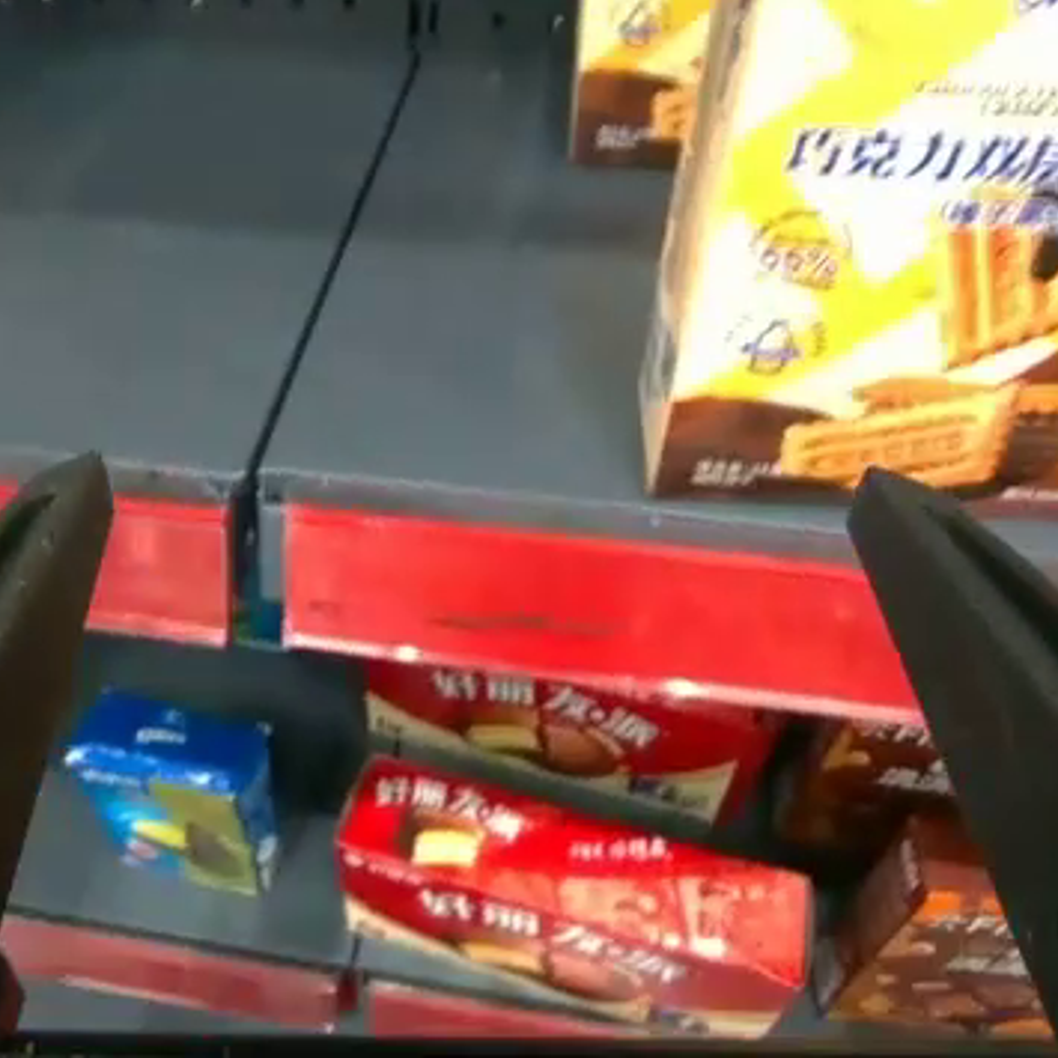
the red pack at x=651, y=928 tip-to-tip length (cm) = 24.0
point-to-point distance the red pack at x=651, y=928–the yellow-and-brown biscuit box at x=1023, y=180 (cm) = 40.9
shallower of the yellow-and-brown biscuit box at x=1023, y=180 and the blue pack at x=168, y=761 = yellow-and-brown biscuit box
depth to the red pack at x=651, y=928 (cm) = 49.1
